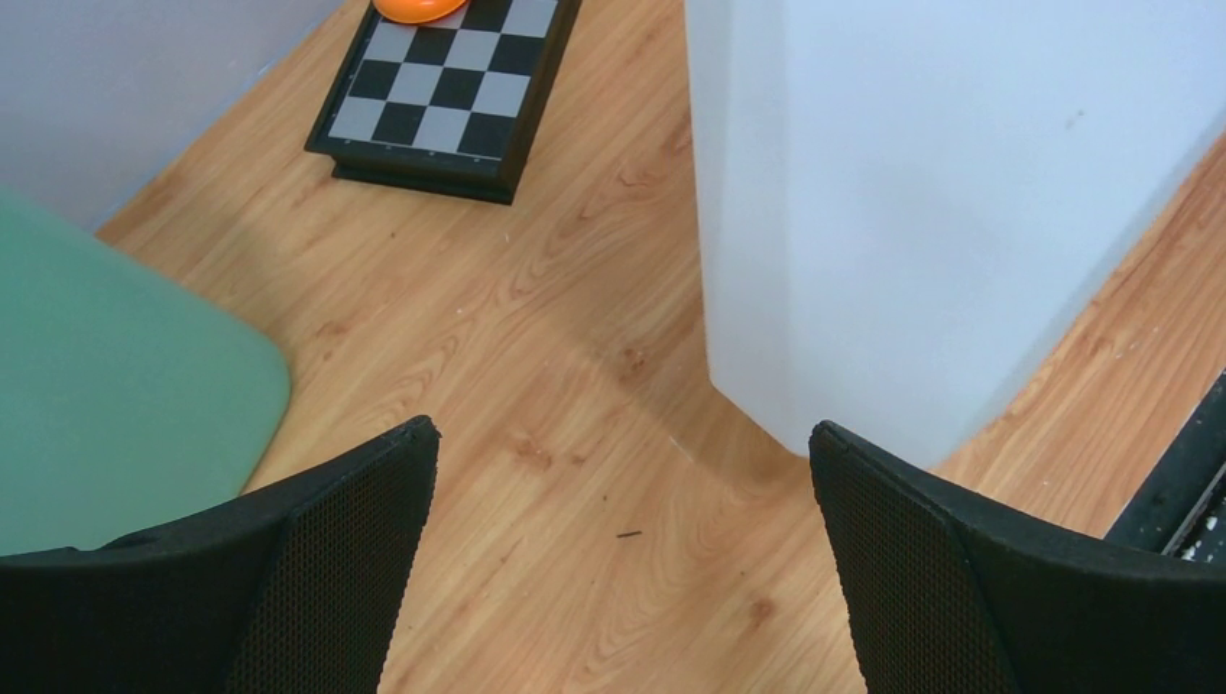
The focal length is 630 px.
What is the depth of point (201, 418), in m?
0.36
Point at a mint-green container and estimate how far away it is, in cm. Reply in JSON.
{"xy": [142, 382], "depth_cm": 31.9}
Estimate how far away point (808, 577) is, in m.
0.36
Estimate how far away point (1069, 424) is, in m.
0.36
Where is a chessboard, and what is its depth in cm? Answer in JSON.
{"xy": [431, 112], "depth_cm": 45.6}
